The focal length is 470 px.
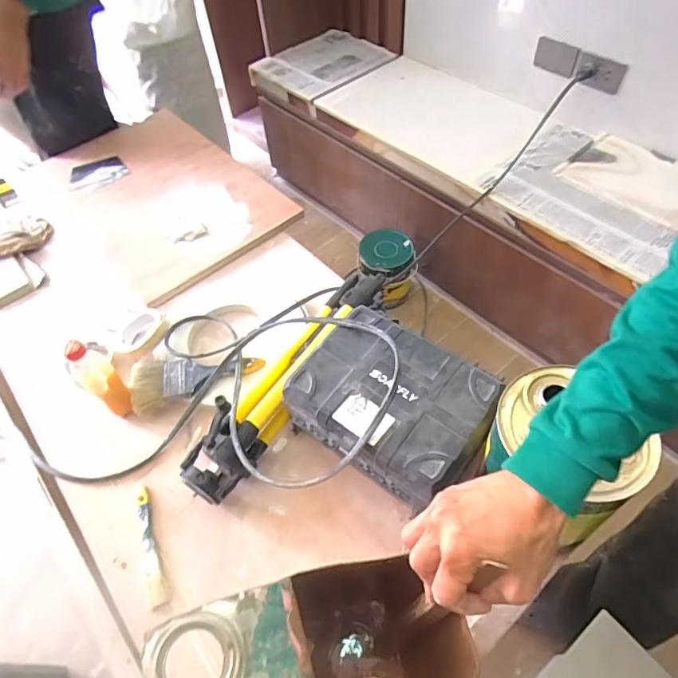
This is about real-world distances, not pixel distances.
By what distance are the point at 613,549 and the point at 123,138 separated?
1.45m

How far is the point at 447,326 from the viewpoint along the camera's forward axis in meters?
1.51

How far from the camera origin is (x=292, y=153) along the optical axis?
5.884 ft

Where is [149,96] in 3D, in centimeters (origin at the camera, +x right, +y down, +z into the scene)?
(-68.4, -87.7, 169.1)

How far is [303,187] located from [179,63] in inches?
23.16

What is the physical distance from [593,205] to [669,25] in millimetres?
441

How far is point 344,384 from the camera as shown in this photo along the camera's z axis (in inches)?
25.65

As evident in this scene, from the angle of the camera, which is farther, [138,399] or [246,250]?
[246,250]

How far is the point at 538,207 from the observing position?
45.23 inches

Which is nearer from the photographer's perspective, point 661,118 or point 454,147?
point 661,118

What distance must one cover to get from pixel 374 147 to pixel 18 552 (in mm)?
1314

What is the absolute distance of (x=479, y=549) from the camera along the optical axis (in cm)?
32.2

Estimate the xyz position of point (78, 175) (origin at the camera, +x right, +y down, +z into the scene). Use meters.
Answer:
(-0.647, -0.405, 1.162)

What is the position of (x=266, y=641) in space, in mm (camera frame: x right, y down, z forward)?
(-53, 222, 344)

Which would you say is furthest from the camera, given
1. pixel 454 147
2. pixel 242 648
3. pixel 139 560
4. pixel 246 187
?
pixel 454 147

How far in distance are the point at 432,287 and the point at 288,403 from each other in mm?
1019

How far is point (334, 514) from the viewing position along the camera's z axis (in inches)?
26.91

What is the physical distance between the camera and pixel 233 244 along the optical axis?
1016 millimetres

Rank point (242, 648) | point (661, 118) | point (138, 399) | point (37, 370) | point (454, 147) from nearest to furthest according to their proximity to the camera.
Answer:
point (242, 648) < point (138, 399) < point (37, 370) < point (661, 118) < point (454, 147)

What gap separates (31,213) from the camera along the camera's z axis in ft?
3.61

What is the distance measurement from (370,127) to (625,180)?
80.8cm

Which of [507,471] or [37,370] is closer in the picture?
[507,471]

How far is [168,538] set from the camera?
2.206 ft
